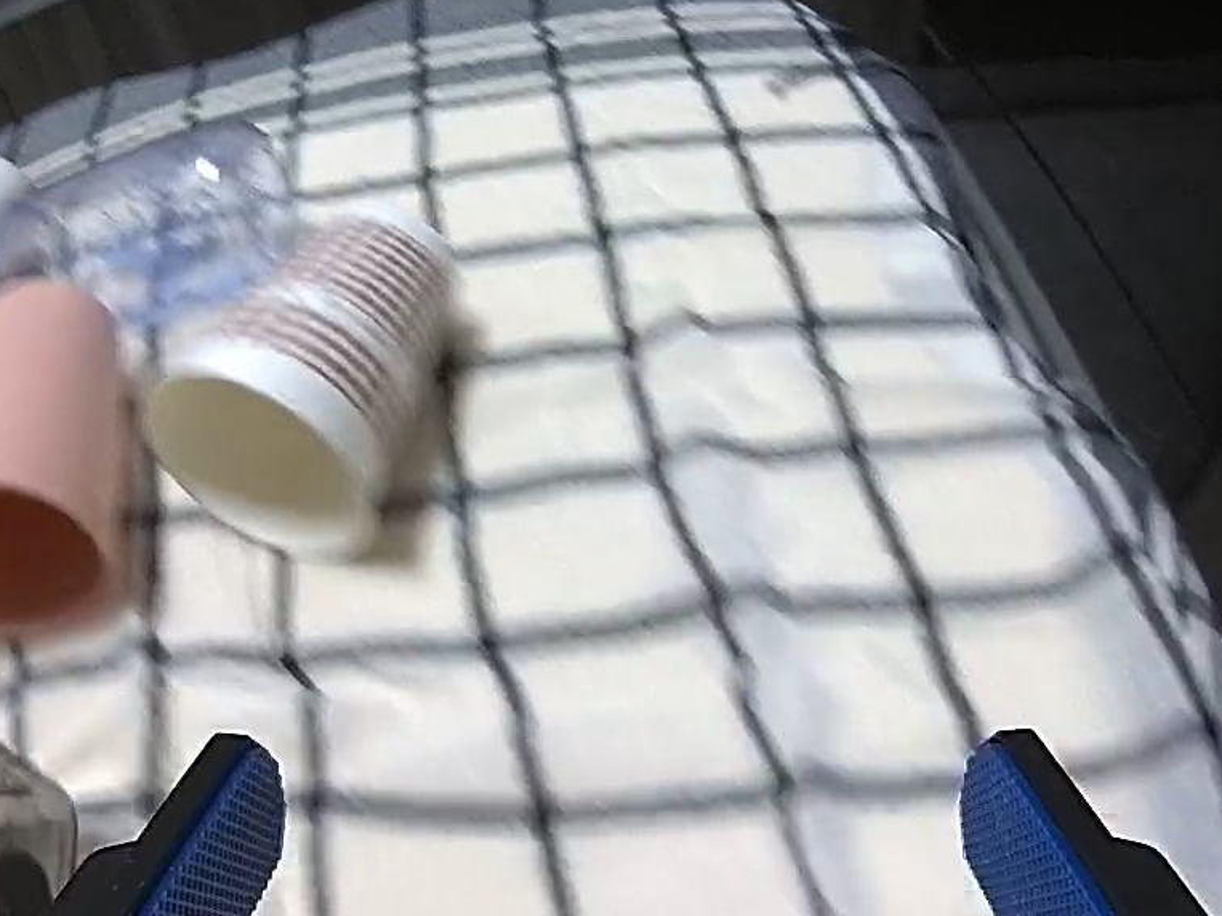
If I tell you to grab whichever is farther right in the image, which do you take, the patterned paper cup at pixel 281,415 or the pink cup at pixel 5,538?
The patterned paper cup
From the camera's view, can you rule out the pink cup at pixel 5,538 being to the right of the patterned paper cup at pixel 281,415?
Yes
